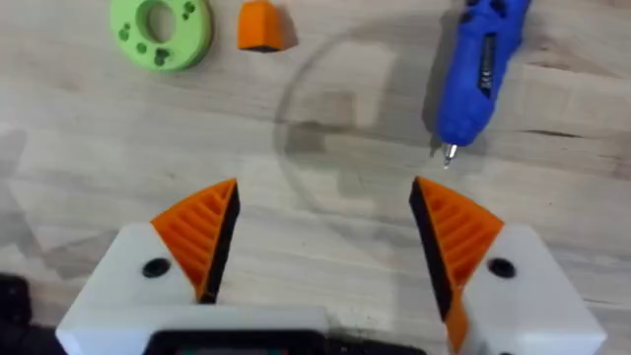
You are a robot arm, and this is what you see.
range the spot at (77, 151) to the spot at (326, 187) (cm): 27.2
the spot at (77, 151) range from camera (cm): 38.8
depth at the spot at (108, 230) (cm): 41.5
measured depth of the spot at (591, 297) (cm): 39.5
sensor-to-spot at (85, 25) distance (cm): 34.9
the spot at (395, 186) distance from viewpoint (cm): 37.4
